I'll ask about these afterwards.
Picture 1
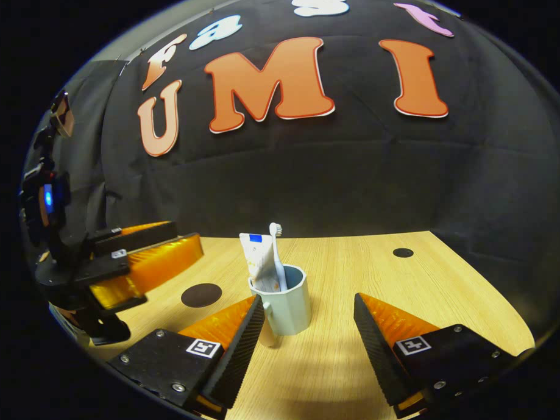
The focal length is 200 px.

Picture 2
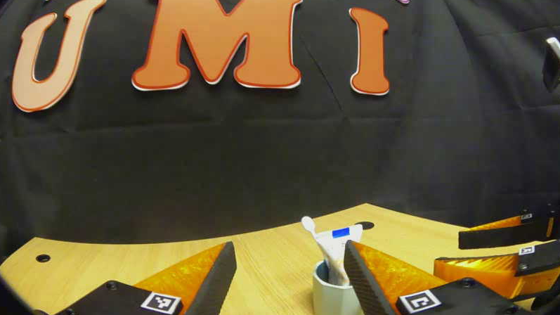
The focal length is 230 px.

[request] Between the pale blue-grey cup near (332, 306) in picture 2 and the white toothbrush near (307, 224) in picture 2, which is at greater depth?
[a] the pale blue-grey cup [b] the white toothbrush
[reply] b
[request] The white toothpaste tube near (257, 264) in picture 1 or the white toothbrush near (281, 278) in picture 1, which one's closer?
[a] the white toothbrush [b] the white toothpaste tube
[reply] b
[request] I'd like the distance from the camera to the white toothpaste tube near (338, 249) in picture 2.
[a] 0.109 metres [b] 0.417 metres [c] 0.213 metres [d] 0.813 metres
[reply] c
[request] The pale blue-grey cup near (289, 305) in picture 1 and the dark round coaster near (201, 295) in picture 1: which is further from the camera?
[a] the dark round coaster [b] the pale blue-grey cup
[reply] a
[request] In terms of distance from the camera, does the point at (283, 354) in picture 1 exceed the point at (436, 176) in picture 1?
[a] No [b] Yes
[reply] a
